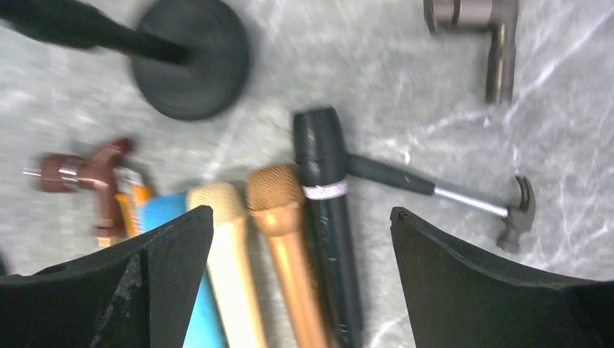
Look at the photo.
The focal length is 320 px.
> Lateral offset direction of the gold microphone near (276, 199) relative to the TCP: left or right?
The gold microphone near (276, 199)? left.
> Does reaching the hammer near (365, 168) mean moving the hand left or right?
Should be right.
> Compute the distance along the gripper's forward axis from the finger tips to the gold microphone near (276, 199). Measure in mm.
64 mm or so.
> In gripper-forward terms, how far away is the hammer near (365, 168) from the tips, in mm?
Roughly 98 mm ahead of the tips.
